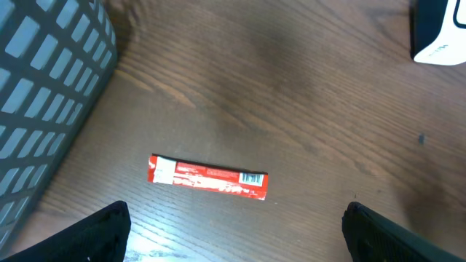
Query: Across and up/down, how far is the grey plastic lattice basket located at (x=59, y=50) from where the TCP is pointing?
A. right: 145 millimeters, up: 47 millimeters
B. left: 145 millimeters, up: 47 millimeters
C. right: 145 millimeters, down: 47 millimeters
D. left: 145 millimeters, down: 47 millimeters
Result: B. left: 145 millimeters, up: 47 millimeters
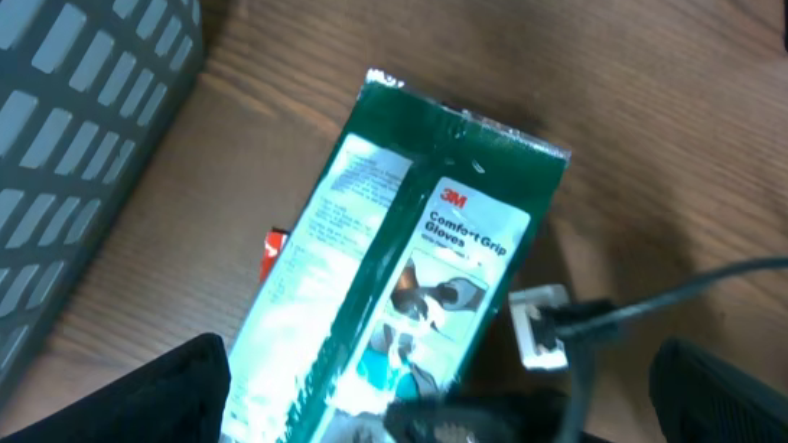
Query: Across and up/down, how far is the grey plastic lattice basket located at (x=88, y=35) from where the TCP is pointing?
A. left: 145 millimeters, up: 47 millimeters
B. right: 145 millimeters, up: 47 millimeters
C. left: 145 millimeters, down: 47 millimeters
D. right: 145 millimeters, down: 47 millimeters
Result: A. left: 145 millimeters, up: 47 millimeters
